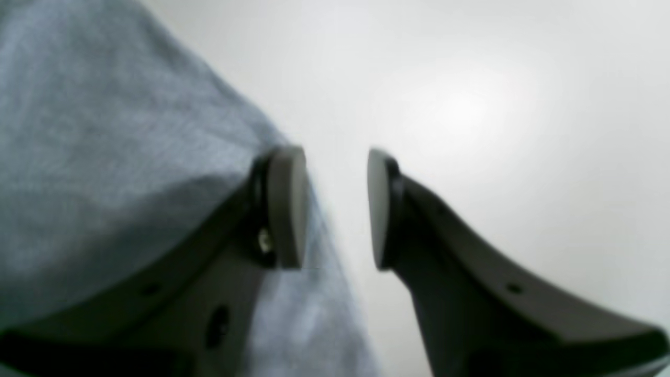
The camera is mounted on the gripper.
straight-line distance the T-shirt at [105, 156] to pixel [210, 31] ... 85 mm
camera depth of the T-shirt at [105, 156] ... 145 mm
pixel [536, 118] distance from lens ... 197 mm
